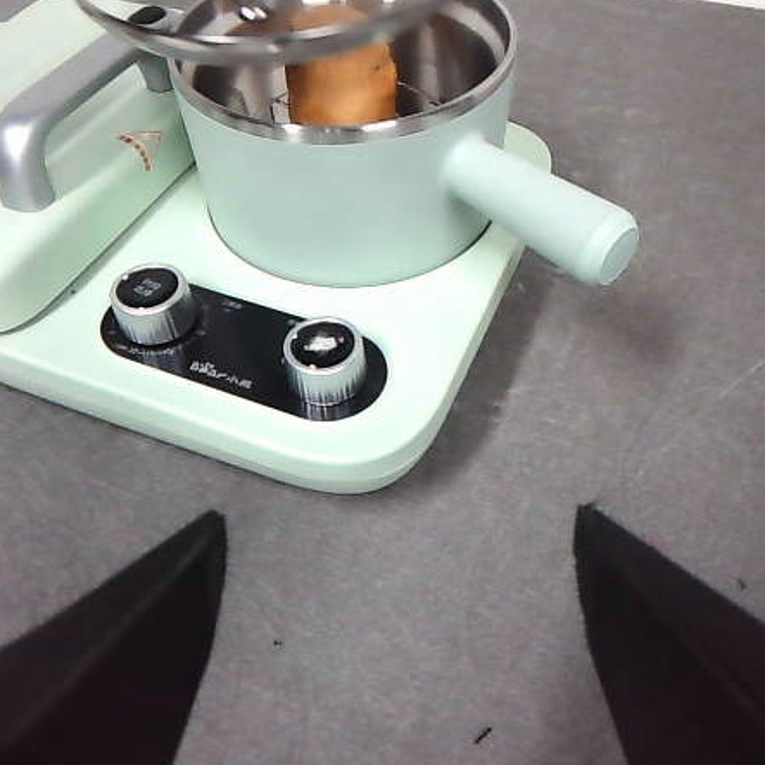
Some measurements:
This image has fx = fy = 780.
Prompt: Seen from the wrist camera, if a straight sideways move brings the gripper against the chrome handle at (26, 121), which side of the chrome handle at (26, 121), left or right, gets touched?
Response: right

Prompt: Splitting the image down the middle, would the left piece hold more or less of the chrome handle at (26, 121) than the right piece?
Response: more

